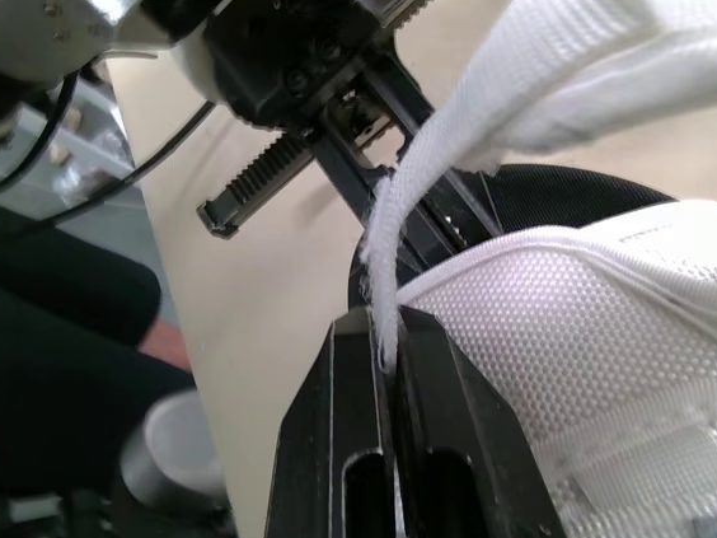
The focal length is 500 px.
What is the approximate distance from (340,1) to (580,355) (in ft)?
0.29

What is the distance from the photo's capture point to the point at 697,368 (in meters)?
0.08

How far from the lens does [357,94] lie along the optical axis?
129mm

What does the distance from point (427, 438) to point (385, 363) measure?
0.071 feet

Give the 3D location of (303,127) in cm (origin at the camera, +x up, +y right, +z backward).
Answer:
(3.6, -1.5, -12.9)

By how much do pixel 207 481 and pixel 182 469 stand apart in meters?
0.02

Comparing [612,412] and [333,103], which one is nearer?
[612,412]

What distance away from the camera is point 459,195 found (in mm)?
108

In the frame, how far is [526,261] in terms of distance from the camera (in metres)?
0.09

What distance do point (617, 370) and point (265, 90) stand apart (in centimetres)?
9.3

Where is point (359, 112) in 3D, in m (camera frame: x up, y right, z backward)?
(0.041, 0.000, -0.131)

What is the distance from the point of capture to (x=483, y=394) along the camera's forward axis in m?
0.07

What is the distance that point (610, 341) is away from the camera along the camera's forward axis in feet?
0.27

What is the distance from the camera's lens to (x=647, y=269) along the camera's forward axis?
0.08 metres

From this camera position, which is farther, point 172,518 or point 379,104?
point 172,518

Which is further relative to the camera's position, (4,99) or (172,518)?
(172,518)

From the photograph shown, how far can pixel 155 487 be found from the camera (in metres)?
0.32

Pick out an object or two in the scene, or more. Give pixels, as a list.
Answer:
- white strap (501, 80)
